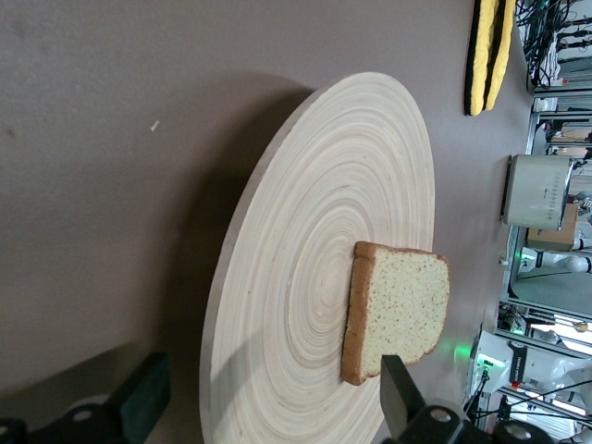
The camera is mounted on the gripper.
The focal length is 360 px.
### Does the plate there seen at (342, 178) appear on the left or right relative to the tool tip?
right

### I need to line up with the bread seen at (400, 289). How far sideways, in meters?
right: 0.099

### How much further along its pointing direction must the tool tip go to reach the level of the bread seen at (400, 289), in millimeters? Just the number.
151

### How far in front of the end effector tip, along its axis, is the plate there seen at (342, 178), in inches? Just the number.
3.8

